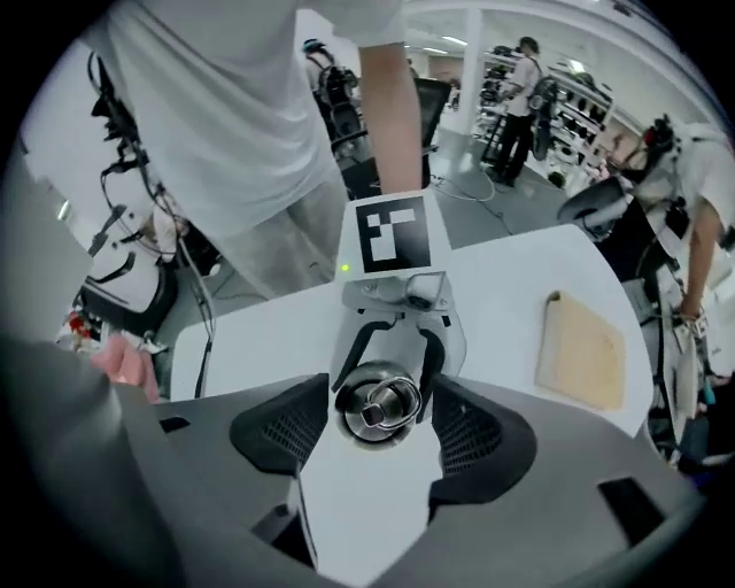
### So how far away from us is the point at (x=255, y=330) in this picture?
Approx. 10.9 inches.

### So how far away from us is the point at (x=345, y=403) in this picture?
Approx. 4.0 inches.

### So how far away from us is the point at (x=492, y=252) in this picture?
Approx. 12.5 inches.

